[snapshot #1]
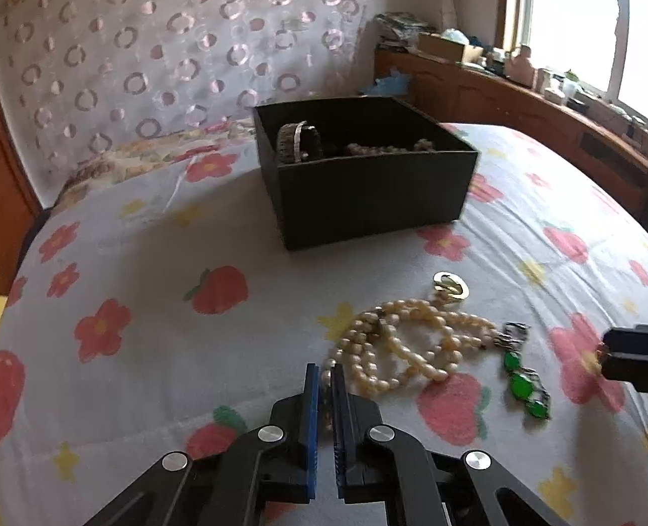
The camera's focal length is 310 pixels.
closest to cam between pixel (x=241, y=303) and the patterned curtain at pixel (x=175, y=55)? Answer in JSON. {"estimate": "pixel (x=241, y=303)"}
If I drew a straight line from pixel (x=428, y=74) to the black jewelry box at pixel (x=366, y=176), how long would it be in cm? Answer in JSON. {"estimate_cm": 184.0}
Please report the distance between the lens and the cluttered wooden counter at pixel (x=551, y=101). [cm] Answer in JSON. {"estimate_cm": 98.2}
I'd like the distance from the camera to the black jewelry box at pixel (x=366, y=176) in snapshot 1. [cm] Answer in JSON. {"estimate_cm": 16.1}
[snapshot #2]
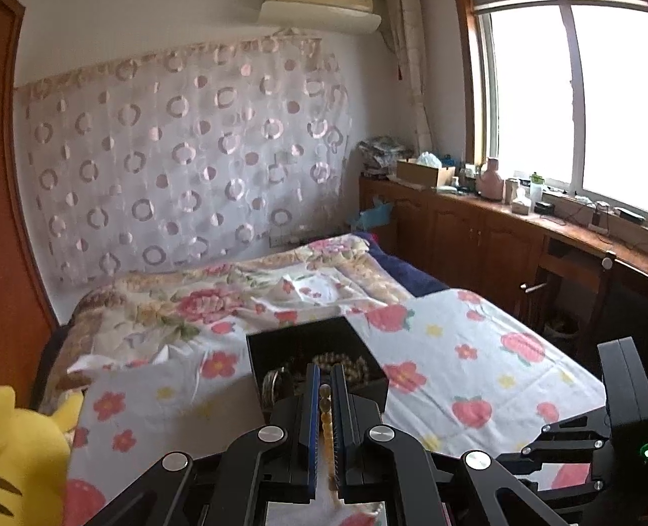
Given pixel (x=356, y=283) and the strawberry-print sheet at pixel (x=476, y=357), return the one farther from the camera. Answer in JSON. {"estimate": "pixel (x=356, y=283)"}
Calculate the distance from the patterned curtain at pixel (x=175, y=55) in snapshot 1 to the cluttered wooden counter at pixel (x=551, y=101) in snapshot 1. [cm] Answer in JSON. {"estimate_cm": 197.4}
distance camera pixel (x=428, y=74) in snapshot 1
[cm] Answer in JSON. {"estimate_cm": 151.9}
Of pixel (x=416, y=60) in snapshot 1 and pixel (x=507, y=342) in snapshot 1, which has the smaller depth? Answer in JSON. {"estimate": "pixel (x=507, y=342) in snapshot 1"}
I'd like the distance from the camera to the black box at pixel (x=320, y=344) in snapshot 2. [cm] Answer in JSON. {"estimate_cm": 38.6}
